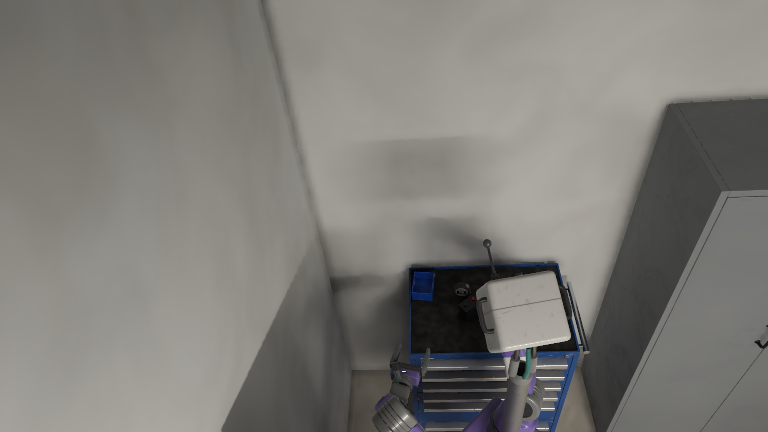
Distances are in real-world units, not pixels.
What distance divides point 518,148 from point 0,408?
1778 mm

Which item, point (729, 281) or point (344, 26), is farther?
point (729, 281)

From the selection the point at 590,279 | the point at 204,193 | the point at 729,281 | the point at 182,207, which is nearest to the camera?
the point at 182,207

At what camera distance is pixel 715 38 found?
1718mm

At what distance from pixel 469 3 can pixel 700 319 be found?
1413 mm

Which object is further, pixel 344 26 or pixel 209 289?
pixel 344 26

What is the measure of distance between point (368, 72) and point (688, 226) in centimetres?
116.6

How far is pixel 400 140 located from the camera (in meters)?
2.039

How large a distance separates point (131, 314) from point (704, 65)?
1.836 metres

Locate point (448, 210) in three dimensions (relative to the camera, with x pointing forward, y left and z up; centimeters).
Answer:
(229.1, -27.1, 2.3)

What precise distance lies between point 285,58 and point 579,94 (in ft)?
3.312

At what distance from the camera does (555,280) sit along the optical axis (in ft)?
3.901

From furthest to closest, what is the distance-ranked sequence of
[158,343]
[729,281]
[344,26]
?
[729,281] → [344,26] → [158,343]

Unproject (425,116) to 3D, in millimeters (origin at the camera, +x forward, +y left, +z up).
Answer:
(1960, -149, 358)

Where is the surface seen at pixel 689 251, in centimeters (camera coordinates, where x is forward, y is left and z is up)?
(176.7, -99.2, -11.5)

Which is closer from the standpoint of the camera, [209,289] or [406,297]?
[209,289]

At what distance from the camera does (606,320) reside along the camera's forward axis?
2.633m

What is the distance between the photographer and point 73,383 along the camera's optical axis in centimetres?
74.0

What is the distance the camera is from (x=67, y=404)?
2.383ft

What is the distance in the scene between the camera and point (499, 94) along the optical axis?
188.6 cm

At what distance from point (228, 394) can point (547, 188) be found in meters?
1.461

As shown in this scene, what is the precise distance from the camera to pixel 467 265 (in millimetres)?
2540

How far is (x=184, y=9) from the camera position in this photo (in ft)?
3.711
